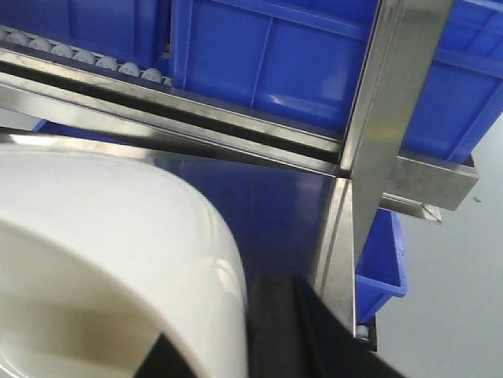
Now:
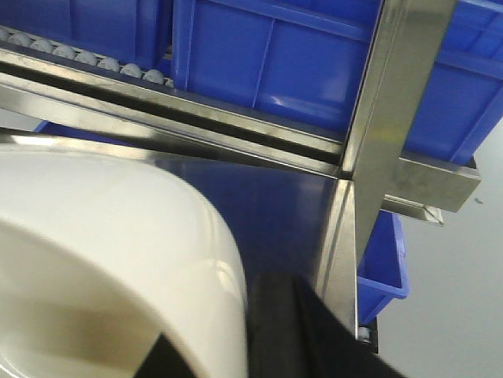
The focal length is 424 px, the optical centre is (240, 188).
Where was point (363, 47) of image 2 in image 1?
[361, 45]
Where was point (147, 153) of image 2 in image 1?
[146, 152]
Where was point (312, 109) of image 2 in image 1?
[310, 107]
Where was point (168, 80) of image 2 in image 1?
[166, 79]
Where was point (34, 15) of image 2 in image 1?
[32, 14]
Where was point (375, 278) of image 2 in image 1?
[373, 276]
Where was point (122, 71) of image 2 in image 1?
[121, 70]
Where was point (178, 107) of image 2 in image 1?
[176, 106]
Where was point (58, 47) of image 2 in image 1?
[56, 46]
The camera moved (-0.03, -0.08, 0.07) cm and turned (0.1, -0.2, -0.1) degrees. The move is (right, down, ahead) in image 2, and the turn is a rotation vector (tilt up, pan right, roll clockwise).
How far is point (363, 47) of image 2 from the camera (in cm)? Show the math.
Match in image 1: (361, 45)
Lens distortion: small
Corrected for the turn = (361, 45) rotated by (-0.1, 0.2, 0.1) degrees = (363, 46)
Shift in y = 46 - 47 = -1 px, too small to triangulate
Estimated depth ~ 50.8 cm
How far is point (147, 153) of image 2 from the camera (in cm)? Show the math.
Match in image 1: (146, 152)
Lens distortion: small
Corrected for the turn = (146, 152) rotated by (-0.1, 0.2, 0.1) degrees = (148, 153)
Shift in x = 148 - 147 = 1 px, too small to triangulate
Estimated depth ~ 56.3 cm
